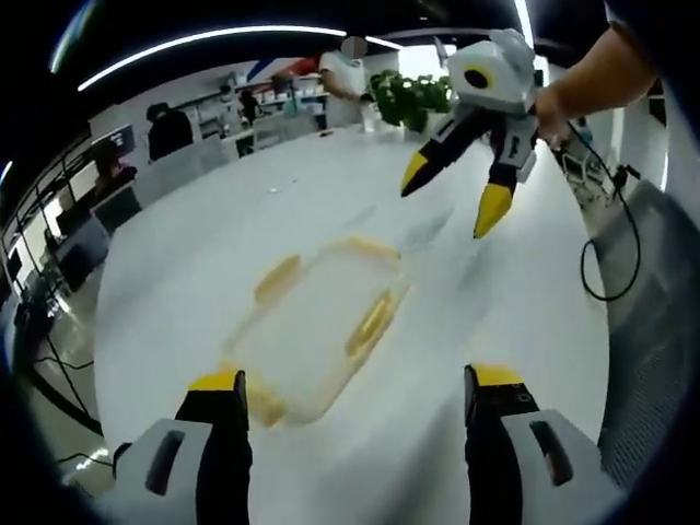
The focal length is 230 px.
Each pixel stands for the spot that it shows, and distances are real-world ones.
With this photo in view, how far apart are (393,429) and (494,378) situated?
0.077 m

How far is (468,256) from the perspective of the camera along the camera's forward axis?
243mm

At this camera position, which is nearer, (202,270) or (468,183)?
(202,270)

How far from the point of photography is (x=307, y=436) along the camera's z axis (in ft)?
0.391

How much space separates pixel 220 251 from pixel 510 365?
36.6 centimetres

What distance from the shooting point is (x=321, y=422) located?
12.7 centimetres

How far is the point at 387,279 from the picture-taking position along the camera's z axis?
0.737ft

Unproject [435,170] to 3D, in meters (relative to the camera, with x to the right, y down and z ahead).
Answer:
(0.083, -0.097, 0.218)

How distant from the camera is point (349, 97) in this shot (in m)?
1.229

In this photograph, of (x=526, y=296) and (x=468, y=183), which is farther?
(x=468, y=183)

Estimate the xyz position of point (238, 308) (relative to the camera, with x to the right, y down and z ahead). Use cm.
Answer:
(-11.7, 4.6, 20.9)

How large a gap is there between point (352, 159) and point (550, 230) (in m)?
0.499

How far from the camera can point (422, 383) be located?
144 millimetres

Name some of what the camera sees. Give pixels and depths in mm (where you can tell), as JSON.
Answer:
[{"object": "round white table", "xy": [525, 328], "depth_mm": 161}, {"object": "clear plastic container", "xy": [317, 334]}, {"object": "green plant", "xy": [407, 98], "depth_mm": 628}]

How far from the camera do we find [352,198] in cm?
37.8

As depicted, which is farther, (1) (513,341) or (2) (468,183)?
(2) (468,183)

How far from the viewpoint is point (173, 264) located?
0.285 metres

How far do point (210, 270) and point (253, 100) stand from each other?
13.944ft
